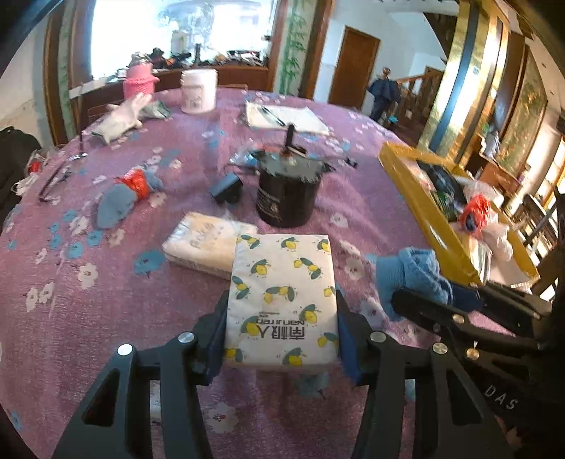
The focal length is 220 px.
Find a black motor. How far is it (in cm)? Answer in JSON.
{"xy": [288, 196], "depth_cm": 18.0}
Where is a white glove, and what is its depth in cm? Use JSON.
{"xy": [120, 118], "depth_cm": 29.6}
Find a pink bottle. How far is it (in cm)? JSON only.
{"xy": [140, 79], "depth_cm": 31.9}
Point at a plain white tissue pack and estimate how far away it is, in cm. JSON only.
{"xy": [208, 247], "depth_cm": 15.2}
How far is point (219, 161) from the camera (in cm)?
26.1
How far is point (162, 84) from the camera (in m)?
0.792
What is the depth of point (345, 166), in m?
0.316
